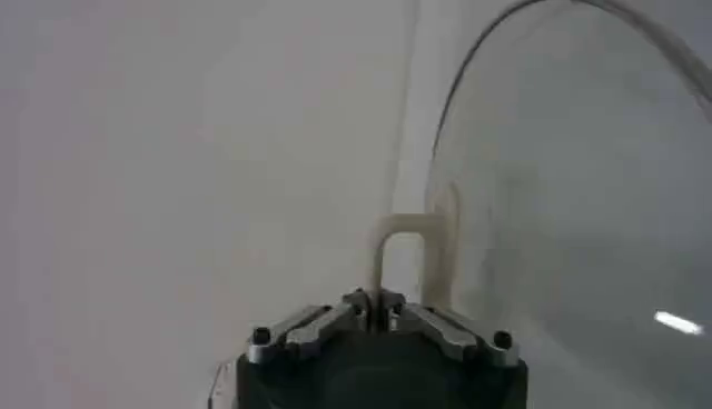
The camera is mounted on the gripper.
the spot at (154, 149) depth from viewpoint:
466 mm
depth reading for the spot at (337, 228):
519 mm
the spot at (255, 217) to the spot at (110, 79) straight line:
241 mm
